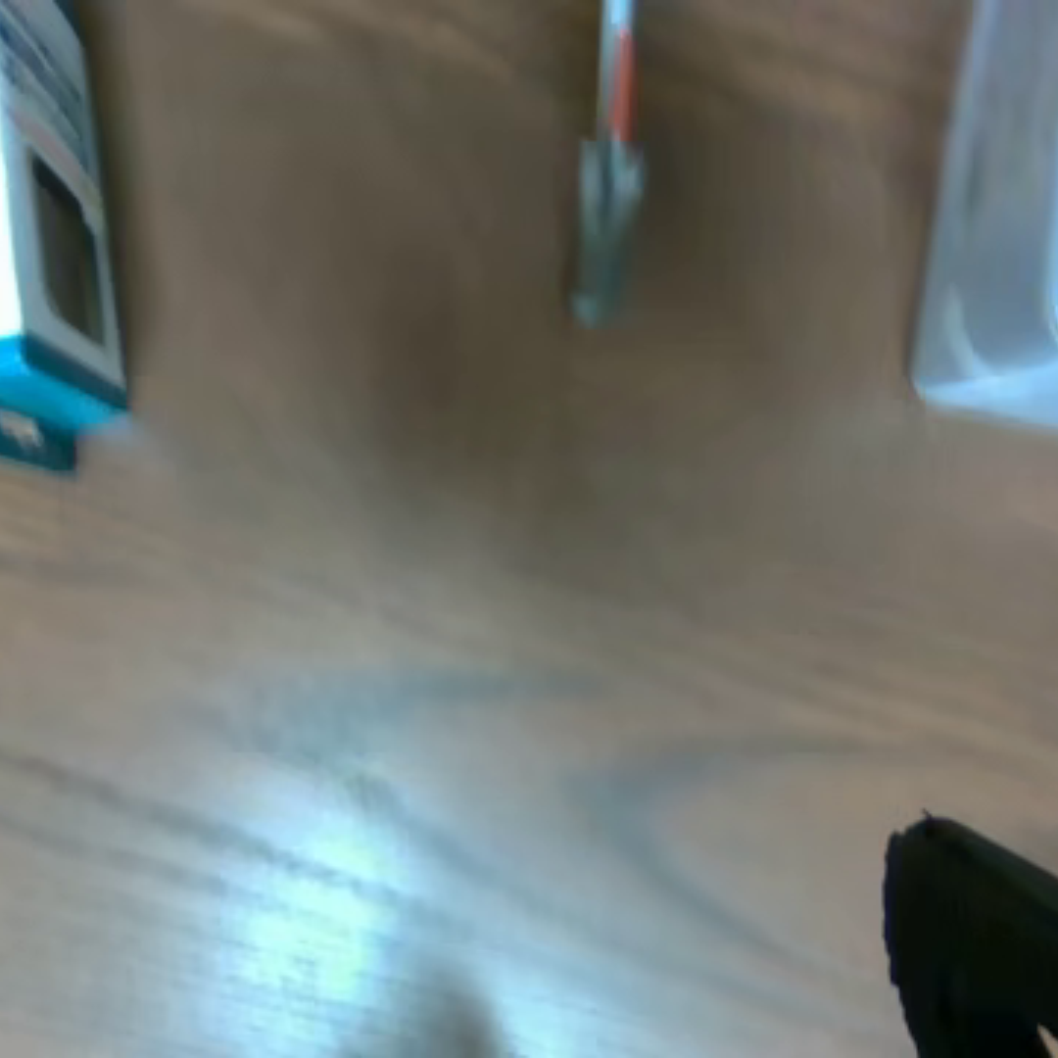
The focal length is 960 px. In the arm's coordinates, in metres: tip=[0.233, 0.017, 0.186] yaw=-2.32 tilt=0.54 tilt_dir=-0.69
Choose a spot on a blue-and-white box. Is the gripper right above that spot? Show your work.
Blue-and-white box: pixel (1, 116)
Where the gripper would land: (435, 694)
Offset right in the picture ≈ -0.106 m
Offset up in the picture ≈ 0.145 m
Picture right, in the arm's axes = (cos(yaw), sin(yaw)) = (cos(-2.32), sin(-2.32)) = (-0.681, -0.732)
Picture up, in the arm's axes = (-sin(yaw), cos(yaw)) = (0.732, -0.681)
Move = offset right × picture right + offset up × picture up = -0.106 × (-0.681, -0.732) + 0.145 × (0.732, -0.681) = (0.178, -0.021) m
Goal = tip + move = (0.233, 0.017) + (0.178, -0.021) = (0.411, -0.004) m
Length of the move = √(0.178² + (-0.021)²) = 0.179 m
Lined up (within 0.02 m)? 0.179 ≥ 0.02, so no
